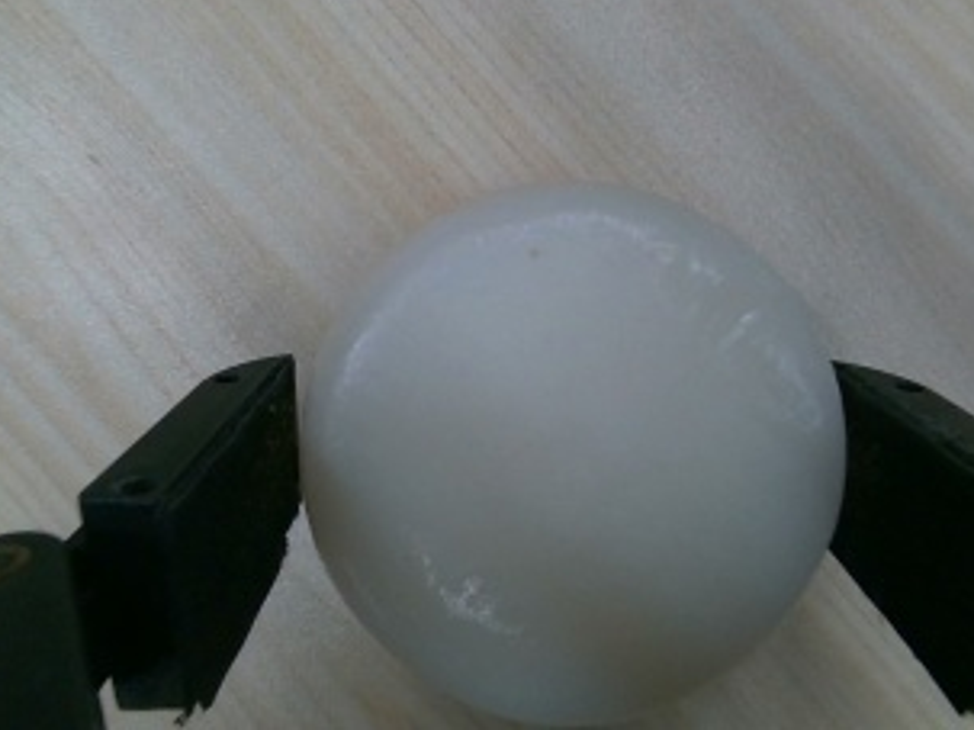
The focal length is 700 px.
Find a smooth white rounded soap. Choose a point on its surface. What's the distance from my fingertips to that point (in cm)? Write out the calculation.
Where the fingertips would meet: at (538, 397), depth ~ 11.2 cm
Smooth white rounded soap: at (573, 432), depth ~ 7.0 cm
Forward = object depth - fingertip depth = 7.0 - 11.2 = -4.2 cm
Right of the fingertips ~ 0.0 cm
Down from the fingertips ~ 0.0 cm
Distance = sqrt(forward**2 + right**2 + down**2) = sqrt((-4.2)**2 + 0.0**2 + 0.0**2) = 4.2 cm
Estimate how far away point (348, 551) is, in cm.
7.3
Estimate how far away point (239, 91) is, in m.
0.108
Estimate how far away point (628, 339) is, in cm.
7.1
